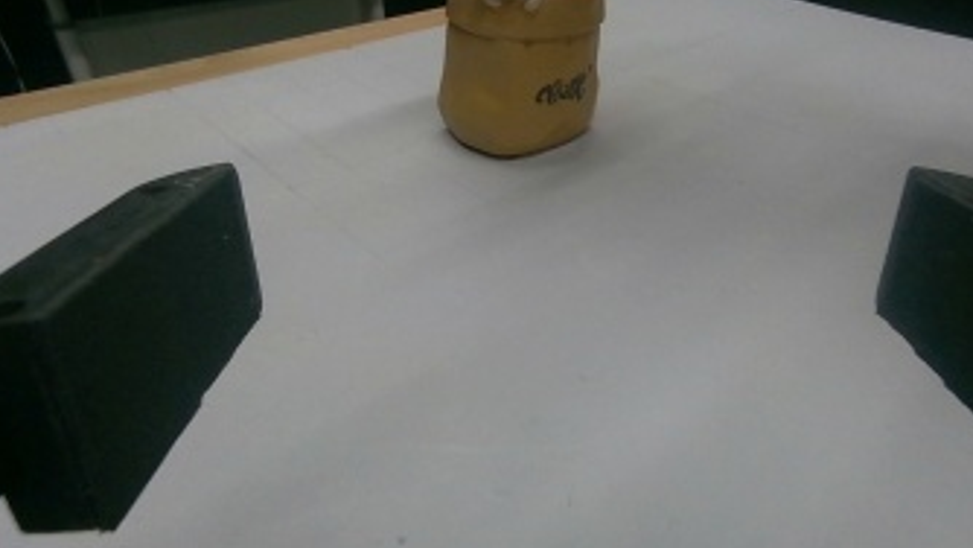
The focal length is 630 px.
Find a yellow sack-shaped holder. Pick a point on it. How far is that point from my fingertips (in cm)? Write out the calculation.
Where the fingertips would meet: at (564, 201), depth ≈ 10.8 cm
Yellow sack-shaped holder: at (520, 80), depth ≈ 29.7 cm
Forward = object depth − fingertip depth = 29.7 − 10.8 = 18.9 cm
Right of the fingertips ≈ -1.3 cm
Down from the fingertips ≈ -6.5 cm
Total distance = √(forward² + right² + down²) = √(18.9² + (-1.3)² + (-6.5)²) = 20.0 cm
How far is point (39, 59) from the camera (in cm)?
137.4
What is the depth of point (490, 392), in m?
0.194
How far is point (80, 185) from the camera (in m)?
0.280
